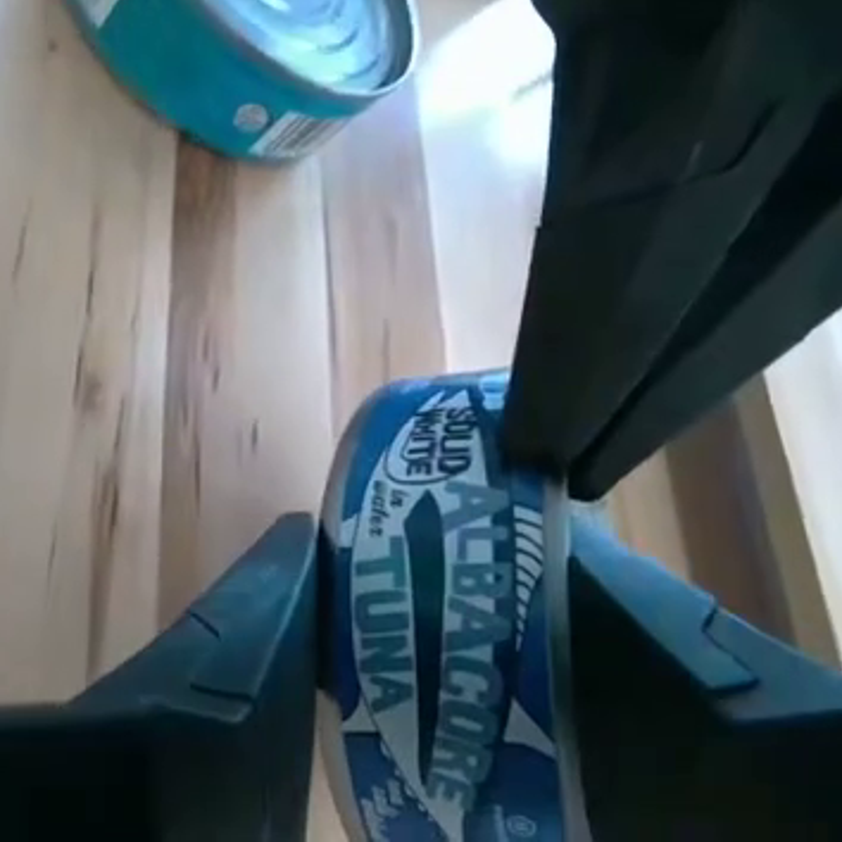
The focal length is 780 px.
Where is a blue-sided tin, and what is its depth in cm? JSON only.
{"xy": [260, 60], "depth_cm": 16.2}
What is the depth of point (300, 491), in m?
0.174
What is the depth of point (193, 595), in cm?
14.8
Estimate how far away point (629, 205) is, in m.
0.093
